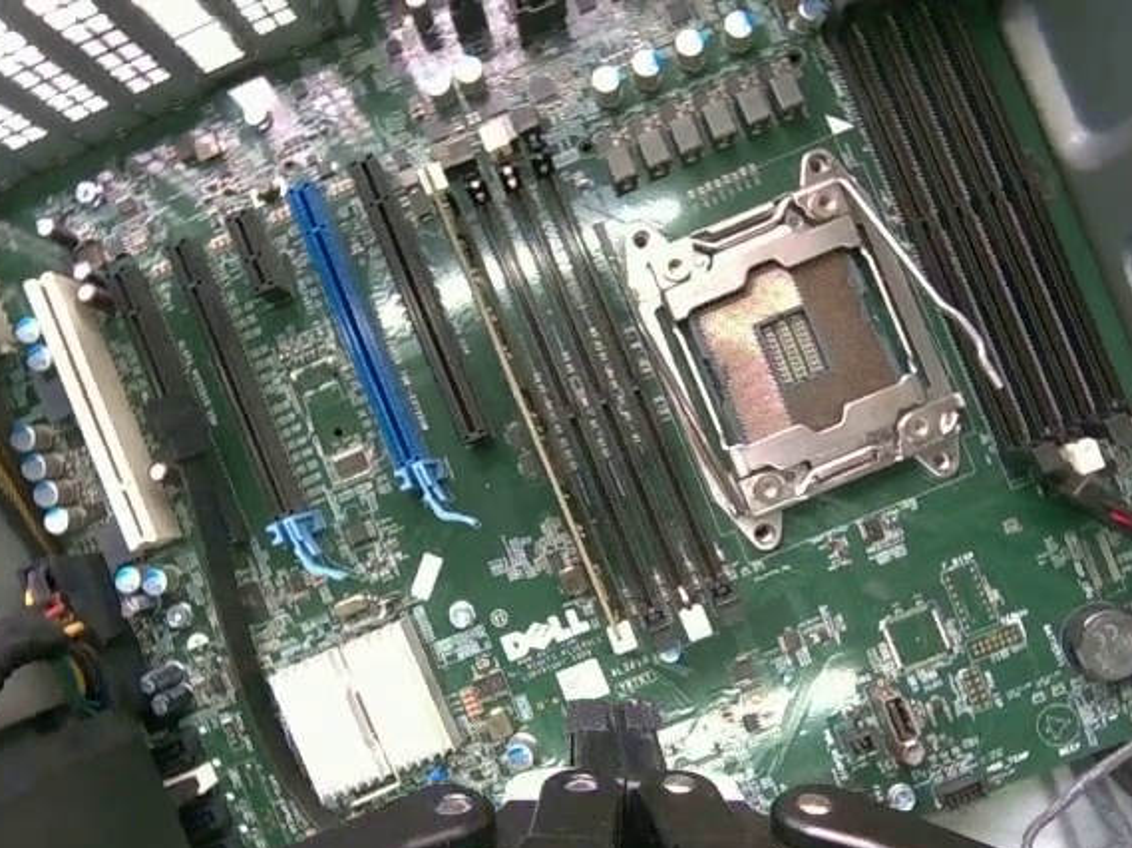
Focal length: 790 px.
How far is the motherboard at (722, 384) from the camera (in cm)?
23.7
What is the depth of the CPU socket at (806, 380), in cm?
22.8
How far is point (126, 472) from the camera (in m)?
0.228
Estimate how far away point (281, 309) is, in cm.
24.0
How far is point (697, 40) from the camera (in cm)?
22.4
